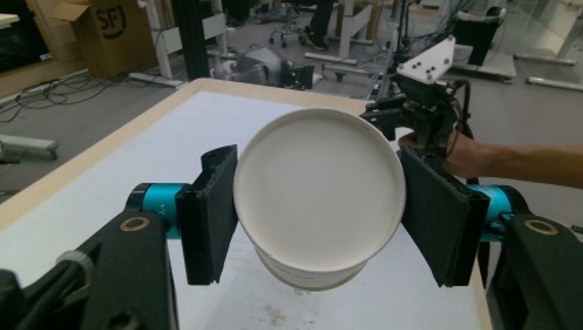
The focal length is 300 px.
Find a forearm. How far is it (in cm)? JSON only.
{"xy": [528, 162], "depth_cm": 38.5}
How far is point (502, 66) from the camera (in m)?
2.816
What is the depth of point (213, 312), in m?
0.264
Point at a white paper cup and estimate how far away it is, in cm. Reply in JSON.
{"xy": [321, 178], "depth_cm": 9.0}
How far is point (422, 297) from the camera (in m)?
0.281
